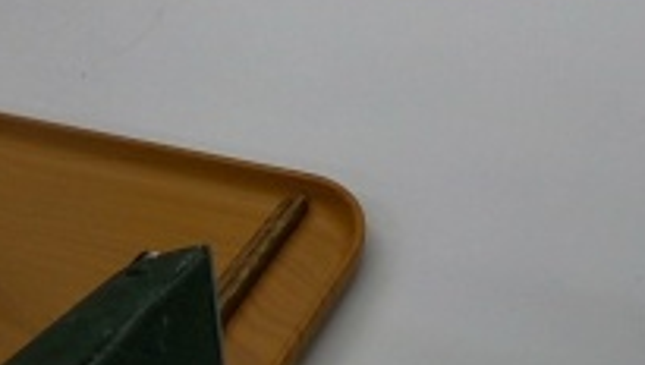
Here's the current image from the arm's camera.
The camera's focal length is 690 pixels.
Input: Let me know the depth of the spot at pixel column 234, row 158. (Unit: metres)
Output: 0.27m
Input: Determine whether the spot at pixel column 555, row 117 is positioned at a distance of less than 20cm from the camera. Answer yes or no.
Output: no
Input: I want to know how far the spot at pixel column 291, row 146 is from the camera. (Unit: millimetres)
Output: 291mm
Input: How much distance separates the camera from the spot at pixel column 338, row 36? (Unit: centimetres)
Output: 36cm
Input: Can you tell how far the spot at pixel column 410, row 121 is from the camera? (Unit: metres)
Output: 0.29m
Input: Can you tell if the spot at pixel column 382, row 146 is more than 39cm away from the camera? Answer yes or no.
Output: no
